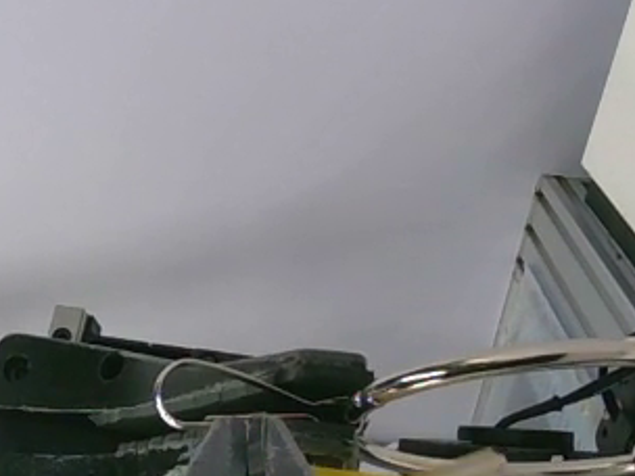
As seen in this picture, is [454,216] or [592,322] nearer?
[592,322]

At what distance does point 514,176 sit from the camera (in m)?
0.688

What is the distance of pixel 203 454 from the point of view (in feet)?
0.389

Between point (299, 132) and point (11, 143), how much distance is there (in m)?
0.207

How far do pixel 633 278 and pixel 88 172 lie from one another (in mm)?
379

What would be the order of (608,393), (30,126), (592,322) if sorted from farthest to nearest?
(30,126)
(592,322)
(608,393)

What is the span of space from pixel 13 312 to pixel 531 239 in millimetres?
415

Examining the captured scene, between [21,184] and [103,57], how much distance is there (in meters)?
0.119

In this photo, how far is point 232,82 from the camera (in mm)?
633

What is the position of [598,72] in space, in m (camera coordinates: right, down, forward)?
(0.193, -0.113, 0.649)

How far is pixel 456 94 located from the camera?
2.130 ft

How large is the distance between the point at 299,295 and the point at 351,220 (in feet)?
0.257

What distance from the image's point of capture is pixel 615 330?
55.6 centimetres

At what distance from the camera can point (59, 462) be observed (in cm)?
21.4

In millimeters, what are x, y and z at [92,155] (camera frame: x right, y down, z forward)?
(-164, -59, 653)

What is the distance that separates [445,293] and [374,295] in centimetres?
5.8

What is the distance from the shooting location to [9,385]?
0.751ft

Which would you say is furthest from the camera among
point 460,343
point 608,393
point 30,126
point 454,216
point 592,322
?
point 460,343

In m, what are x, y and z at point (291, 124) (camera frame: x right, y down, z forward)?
(-0.020, -0.080, 0.652)

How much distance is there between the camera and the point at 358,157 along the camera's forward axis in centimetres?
66.9

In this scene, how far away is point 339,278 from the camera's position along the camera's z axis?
0.722m

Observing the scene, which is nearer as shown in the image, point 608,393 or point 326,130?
point 608,393
